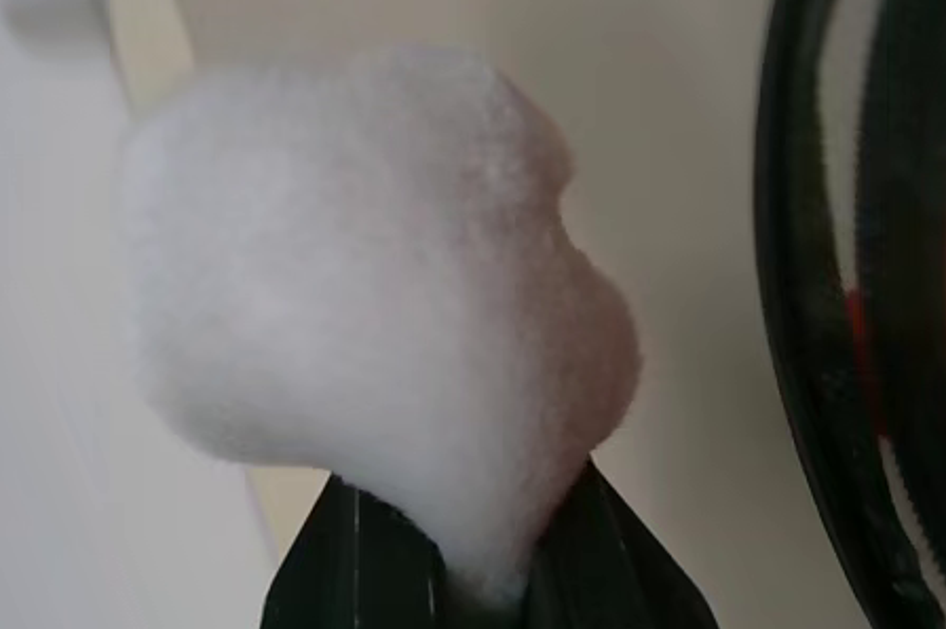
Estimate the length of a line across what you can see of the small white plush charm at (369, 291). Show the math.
Real span ~ 3.9 cm
Endpoints: (273, 463), (493, 71)
Apparent span = sqrt((493 - 273)**2 + (463 - 71)**2) = 450 px
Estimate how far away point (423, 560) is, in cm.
6.3
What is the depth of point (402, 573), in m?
0.062
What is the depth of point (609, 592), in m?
0.063
